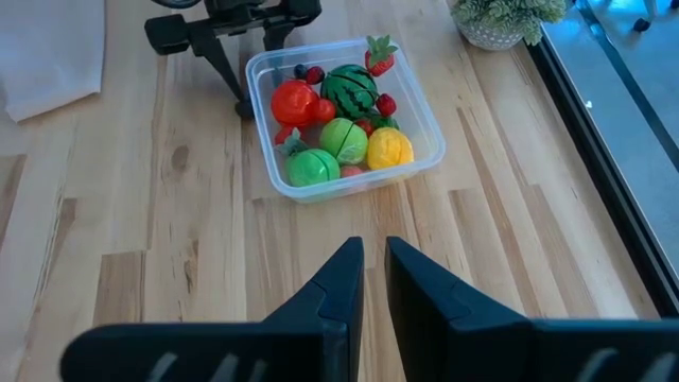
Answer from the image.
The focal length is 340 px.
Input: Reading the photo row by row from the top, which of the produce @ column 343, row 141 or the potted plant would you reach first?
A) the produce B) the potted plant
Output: B) the potted plant
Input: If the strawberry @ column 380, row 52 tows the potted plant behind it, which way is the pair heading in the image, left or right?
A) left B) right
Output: A) left
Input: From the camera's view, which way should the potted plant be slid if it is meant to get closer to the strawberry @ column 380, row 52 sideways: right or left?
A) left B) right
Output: A) left
